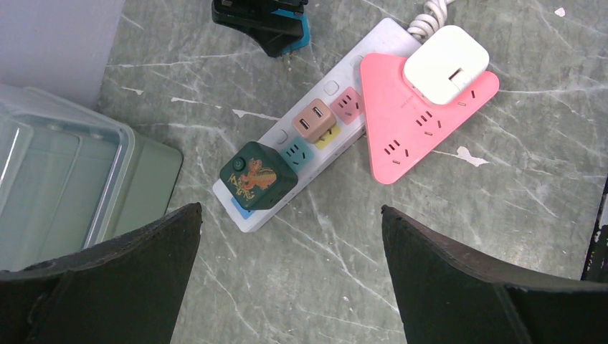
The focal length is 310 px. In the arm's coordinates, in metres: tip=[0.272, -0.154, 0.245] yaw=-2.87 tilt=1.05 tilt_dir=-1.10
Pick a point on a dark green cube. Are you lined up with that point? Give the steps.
Dark green cube: pixel (258, 177)
Spot straight below the gripper: (363, 213)
Error right in the image ≈ -0.093 m
Error up in the image ≈ 0.036 m
Image right, in the arm's axes = (cos(yaw), sin(yaw)) = (cos(-2.87), sin(-2.87)) = (-0.963, -0.268)
Image up, in the arm's axes = (-sin(yaw), cos(yaw)) = (0.268, -0.963)
Move = error right × image right + error up × image up = -0.093 × (-0.963, -0.268) + 0.036 × (0.268, -0.963) = (0.099, -0.010) m
Target = tip + move = (0.272, -0.154) + (0.099, -0.010) = (0.371, -0.164) m
Length of the move = √(0.099² + (-0.010)²) = 0.100 m
Lined up (within 0.02 m)? 0.100 ≥ 0.02, so no
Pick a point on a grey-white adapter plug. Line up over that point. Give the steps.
Grey-white adapter plug: pixel (448, 62)
Spot straight below the gripper: (363, 213)
Error right in the image ≈ 0.091 m
Error up in the image ≈ 0.139 m
Image right, in the arm's axes = (cos(yaw), sin(yaw)) = (cos(-2.87), sin(-2.87)) = (-0.963, -0.268)
Image up, in the arm's axes = (-sin(yaw), cos(yaw)) = (0.268, -0.963)
Move = error right × image right + error up × image up = 0.091 × (-0.963, -0.268) + 0.139 × (0.268, -0.963) = (-0.050, -0.158) m
Target = tip + move = (0.272, -0.154) + (-0.050, -0.158) = (0.222, -0.312) m
Length of the move = √((-0.050)² + (-0.158)²) = 0.166 m
Lined up already (within 0.02 m)? 0.166 ≥ 0.02, so no
